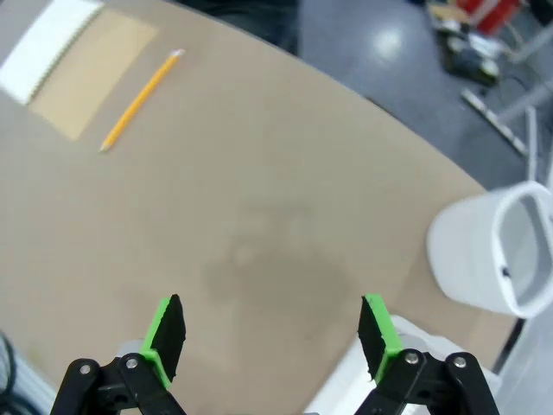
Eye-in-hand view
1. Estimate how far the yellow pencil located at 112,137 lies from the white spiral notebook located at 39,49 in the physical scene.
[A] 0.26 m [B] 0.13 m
[A] 0.26 m
